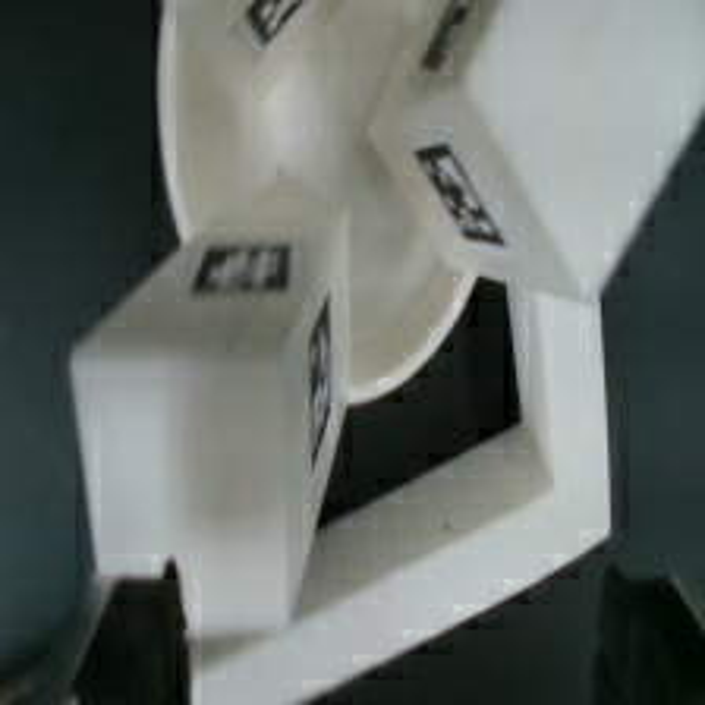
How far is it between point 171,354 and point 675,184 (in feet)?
0.623

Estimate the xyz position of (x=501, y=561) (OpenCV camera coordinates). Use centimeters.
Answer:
(5.2, 4.4, 18.1)

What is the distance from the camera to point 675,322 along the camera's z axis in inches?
8.00

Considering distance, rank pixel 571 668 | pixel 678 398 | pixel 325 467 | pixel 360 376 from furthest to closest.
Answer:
pixel 571 668
pixel 678 398
pixel 360 376
pixel 325 467

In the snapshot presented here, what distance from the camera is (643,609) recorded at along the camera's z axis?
74 millimetres

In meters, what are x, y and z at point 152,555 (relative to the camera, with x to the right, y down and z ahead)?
(-0.038, 0.022, 0.092)

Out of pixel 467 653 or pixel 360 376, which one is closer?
pixel 360 376

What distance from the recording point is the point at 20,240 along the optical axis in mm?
172

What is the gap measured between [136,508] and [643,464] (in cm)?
20.7

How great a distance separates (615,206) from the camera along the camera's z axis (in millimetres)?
91

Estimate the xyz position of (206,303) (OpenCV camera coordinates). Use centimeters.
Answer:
(-3.0, -0.5, 9.8)

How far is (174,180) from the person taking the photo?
142mm

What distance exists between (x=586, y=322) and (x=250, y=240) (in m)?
0.111

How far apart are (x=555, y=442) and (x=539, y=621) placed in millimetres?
78

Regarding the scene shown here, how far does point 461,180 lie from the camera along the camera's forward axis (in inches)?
4.42

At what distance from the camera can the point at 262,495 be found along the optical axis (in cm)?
9.1

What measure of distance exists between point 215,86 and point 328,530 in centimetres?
10.6

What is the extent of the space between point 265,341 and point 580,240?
2.30 inches

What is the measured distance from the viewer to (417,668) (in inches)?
8.92

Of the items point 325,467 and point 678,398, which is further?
point 678,398

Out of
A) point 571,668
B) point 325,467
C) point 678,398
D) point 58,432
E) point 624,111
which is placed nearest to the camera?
point 624,111

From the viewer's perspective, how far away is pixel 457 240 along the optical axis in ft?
0.444

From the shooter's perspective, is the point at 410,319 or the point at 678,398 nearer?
the point at 410,319
